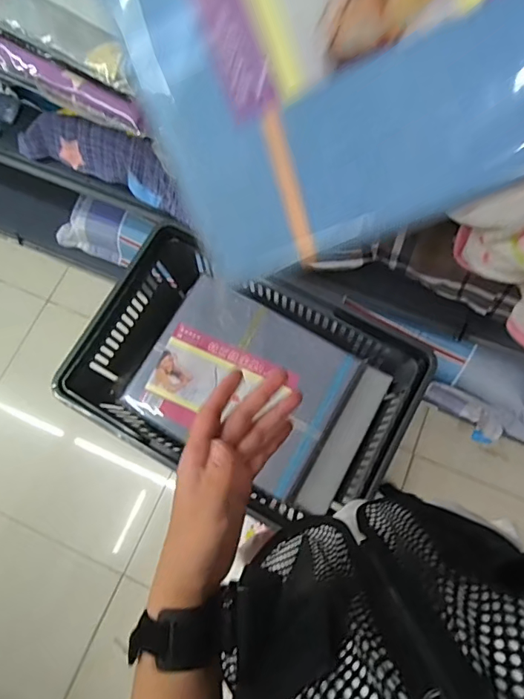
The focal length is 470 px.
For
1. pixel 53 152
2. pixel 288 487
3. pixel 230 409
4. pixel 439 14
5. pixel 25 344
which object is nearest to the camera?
pixel 439 14

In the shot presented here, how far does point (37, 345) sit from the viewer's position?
1.530 m

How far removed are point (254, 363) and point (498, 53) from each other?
1.846 ft

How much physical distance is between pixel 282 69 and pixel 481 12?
8.3 centimetres

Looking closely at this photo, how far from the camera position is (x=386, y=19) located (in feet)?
0.654

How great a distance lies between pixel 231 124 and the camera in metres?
0.223

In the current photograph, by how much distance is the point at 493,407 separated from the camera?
1.082 meters

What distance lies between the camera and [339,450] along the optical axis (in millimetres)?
724

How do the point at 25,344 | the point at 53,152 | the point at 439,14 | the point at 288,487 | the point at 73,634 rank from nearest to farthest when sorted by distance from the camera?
the point at 439,14 → the point at 288,487 → the point at 53,152 → the point at 73,634 → the point at 25,344

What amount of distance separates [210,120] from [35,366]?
4.828ft

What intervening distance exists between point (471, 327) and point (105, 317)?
0.679 m

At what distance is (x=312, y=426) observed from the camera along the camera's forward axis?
0.707 m

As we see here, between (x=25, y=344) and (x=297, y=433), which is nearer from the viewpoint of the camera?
(x=297, y=433)

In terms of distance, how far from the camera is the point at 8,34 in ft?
1.983

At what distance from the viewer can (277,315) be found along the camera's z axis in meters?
0.753

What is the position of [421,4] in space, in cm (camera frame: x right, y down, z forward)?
(6.6, -14.3, 19.5)

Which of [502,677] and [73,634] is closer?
[502,677]

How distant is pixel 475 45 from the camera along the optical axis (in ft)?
0.648

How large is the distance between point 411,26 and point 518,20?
42 millimetres

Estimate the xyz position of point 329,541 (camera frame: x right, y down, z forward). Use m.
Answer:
(0.058, 0.167, 0.411)

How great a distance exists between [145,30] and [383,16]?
0.347 ft

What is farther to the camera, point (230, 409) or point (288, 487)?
point (288, 487)

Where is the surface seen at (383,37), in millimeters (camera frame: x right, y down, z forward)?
(52, -133, 202)
